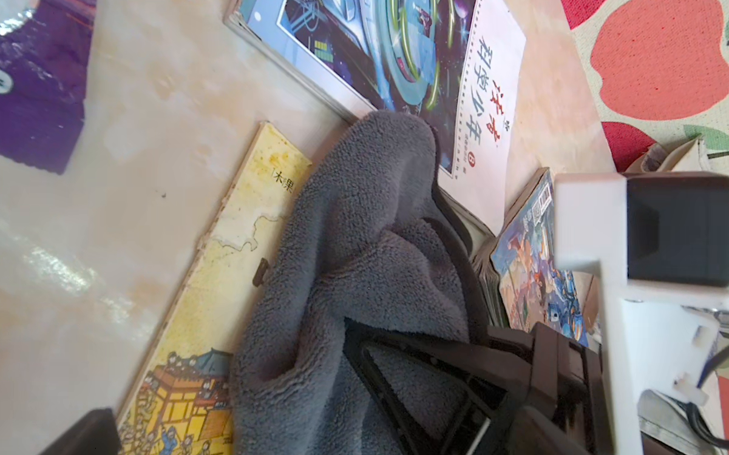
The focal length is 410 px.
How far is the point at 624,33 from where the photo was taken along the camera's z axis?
53.7 cm

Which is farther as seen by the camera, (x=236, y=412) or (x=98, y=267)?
(x=236, y=412)

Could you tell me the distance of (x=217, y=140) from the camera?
165mm

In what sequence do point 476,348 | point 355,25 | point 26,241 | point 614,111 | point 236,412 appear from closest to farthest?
point 26,241 → point 236,412 → point 476,348 → point 355,25 → point 614,111

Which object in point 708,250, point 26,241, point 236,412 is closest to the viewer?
point 26,241

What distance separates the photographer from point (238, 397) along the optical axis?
159 mm

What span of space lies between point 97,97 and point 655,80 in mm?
660

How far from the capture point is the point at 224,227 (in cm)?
16.7

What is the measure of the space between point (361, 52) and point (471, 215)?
0.474 ft

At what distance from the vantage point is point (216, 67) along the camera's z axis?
0.537ft

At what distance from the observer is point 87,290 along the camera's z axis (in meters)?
0.13

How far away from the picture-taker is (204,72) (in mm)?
160

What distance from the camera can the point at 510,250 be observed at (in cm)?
35.5

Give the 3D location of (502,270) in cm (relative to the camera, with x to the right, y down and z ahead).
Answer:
(10.5, 3.0, 33.9)

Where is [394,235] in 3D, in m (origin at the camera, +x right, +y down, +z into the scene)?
(0.012, 0.003, 0.182)

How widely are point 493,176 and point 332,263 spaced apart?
0.20m

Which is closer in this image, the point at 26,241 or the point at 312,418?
the point at 26,241

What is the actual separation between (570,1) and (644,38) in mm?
99

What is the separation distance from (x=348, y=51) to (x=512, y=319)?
23.5 centimetres

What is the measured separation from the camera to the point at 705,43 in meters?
0.52

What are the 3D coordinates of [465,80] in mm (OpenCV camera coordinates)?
(74, -105, 313)

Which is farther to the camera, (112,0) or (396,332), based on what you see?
(396,332)

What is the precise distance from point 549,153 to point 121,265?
0.43 metres
